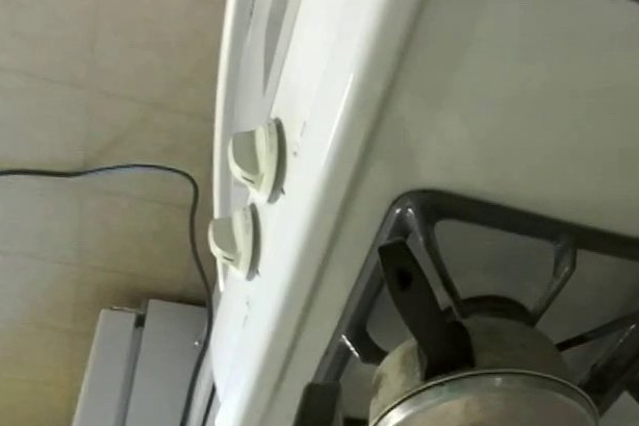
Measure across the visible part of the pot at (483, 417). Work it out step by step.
Real size: about 13.3 cm
Edge pixels: (375, 373), (580, 390)
Size in pixels = sqrt((580 - 375)^2 + (390 - 373)^2) = 206 px
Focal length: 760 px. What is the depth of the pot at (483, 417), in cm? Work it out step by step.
Distance = focal length * real size / size in pixels = 760 * 13.3 / 206 = 49.1 cm
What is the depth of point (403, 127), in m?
0.425
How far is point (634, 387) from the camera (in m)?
0.609
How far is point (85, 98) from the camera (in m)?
1.425
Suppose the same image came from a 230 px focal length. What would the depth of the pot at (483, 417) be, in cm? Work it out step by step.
Distance = focal length * real size / size in pixels = 230 * 13.3 / 206 = 14.8 cm
